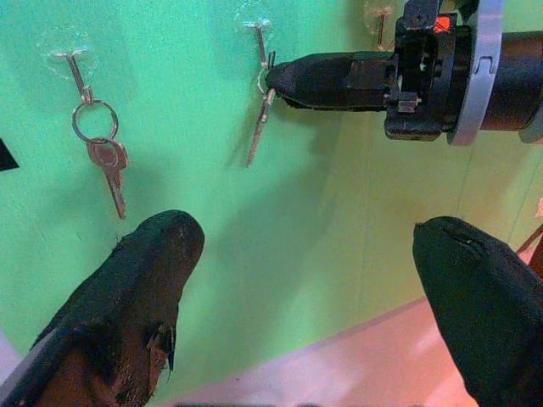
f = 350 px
What's the camera depth reading for the keys at column 260, row 127 in centimetres? Answer in a sentence. -> From where the picture was taken, the keys at column 260, row 127 are about 22.2cm away.
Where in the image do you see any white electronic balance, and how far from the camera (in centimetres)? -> I'd need a view that shows the white electronic balance, and this one doesn't.
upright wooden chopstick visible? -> no
What is the distance between the spot at pixel column 81, row 217 and the spot at pixel column 288, row 141, measured point to point in centimetres? Answer in a sentence. -> The vector from the spot at pixel column 81, row 217 to the spot at pixel column 288, row 141 has a length of 13.8cm.
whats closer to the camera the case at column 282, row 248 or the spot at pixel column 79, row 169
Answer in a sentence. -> I'd need a view that shows the case, and this one doesn't.
